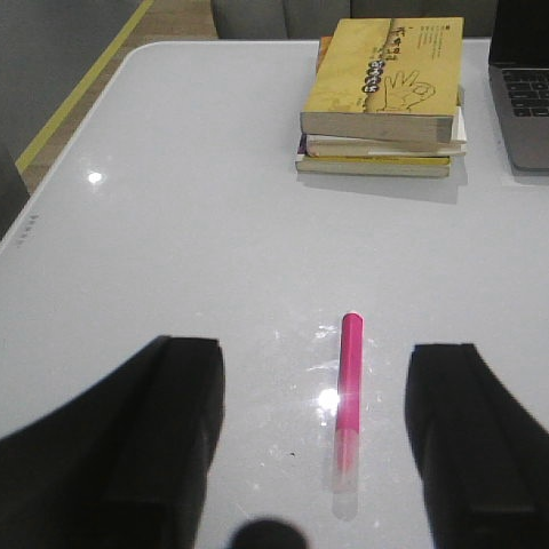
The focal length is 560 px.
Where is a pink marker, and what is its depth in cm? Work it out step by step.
Pixel: (350, 353)
Endpoints: (345, 491), (352, 313)
Size in pixels = √((352 - 345)² + (491 - 313)²) = 178 px
Actual size ≈ 12.4 cm
Distance from the camera = focal length · actual size / size in pixels = 560 · 12.4 / 178 = 39.0 cm
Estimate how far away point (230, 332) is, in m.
0.43
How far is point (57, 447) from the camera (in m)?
0.07
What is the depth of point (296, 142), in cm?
61.2
